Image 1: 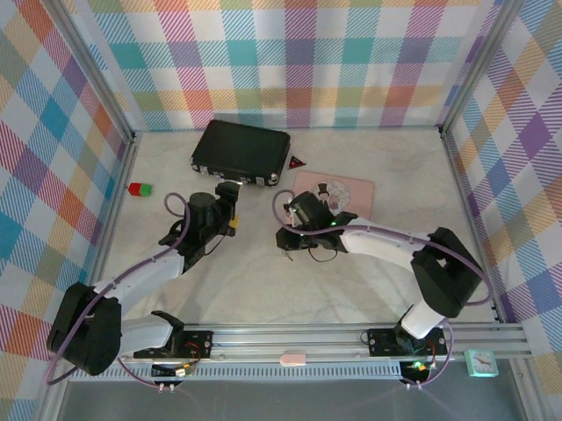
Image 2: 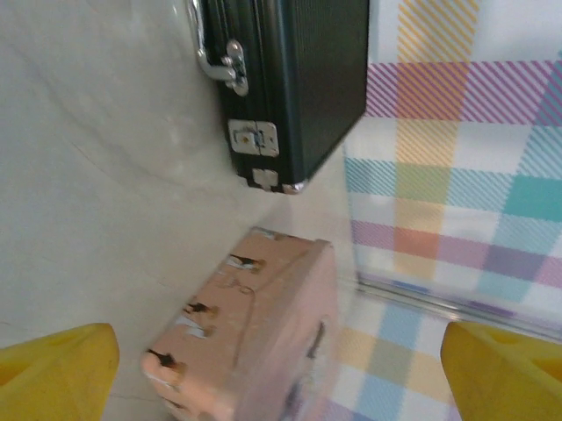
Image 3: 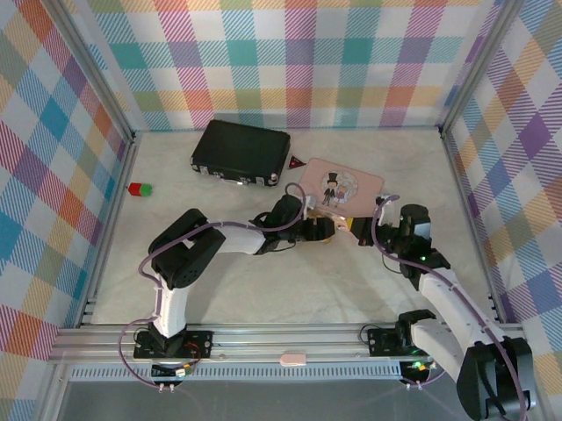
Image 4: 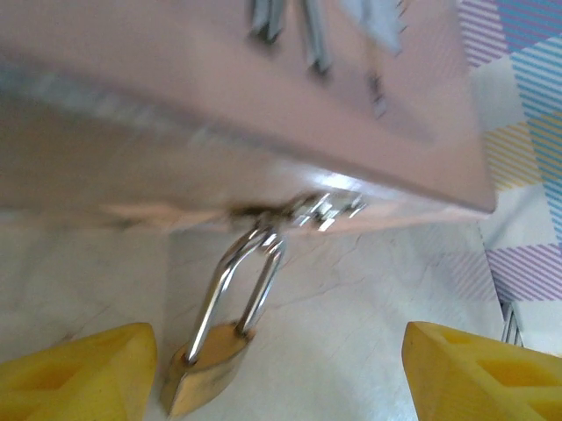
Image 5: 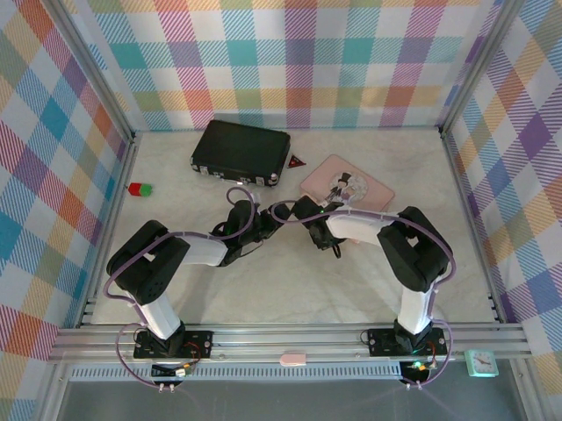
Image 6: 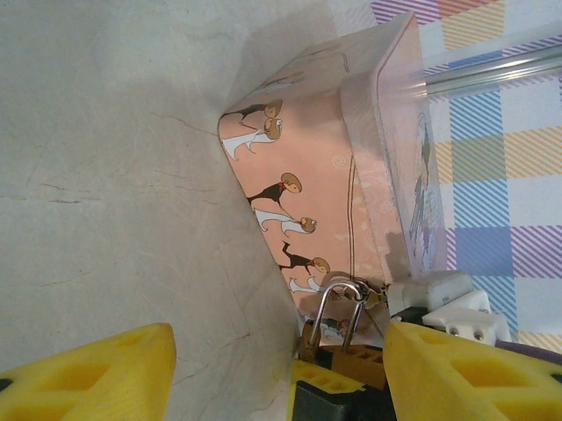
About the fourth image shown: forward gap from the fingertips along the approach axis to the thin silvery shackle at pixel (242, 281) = 5.5 centimetres
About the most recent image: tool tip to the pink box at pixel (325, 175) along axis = 8.8 centimetres
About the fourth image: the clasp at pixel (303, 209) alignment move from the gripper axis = 0.5 centimetres right; 4.0 centimetres up
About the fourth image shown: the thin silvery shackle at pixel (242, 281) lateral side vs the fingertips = left
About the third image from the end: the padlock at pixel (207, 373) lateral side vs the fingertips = left
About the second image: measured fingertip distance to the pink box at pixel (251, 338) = 17.1 centimetres
